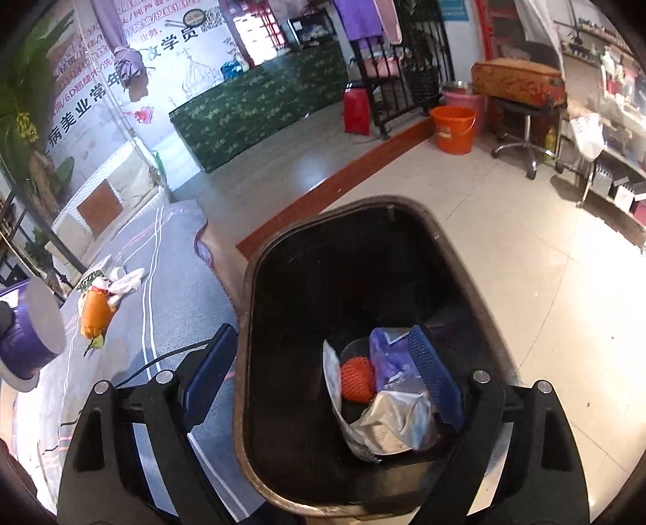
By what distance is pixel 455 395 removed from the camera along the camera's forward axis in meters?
0.064

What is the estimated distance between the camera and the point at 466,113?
118.3 cm

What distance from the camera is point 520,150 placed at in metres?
1.134

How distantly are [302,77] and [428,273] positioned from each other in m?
2.591

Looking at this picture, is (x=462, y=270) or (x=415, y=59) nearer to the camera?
(x=462, y=270)

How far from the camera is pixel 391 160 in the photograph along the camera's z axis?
4.686 ft

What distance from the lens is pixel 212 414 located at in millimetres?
149

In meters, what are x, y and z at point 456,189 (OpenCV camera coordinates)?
(0.661, -0.372, 1.103)

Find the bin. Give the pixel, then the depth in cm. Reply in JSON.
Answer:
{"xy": [250, 306], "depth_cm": 23.2}

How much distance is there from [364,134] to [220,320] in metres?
1.620

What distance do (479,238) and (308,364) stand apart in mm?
882

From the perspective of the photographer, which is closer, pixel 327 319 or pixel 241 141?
pixel 327 319

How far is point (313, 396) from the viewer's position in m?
0.299

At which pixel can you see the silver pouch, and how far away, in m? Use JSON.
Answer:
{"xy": [387, 419], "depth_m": 0.258}

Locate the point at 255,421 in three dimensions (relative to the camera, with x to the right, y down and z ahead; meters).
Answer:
(-0.055, 0.126, 0.164)

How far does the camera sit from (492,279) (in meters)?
0.754

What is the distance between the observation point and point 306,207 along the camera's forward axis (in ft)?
4.136

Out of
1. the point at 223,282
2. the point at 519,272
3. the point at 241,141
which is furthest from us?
the point at 241,141

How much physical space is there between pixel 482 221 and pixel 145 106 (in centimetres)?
293.2
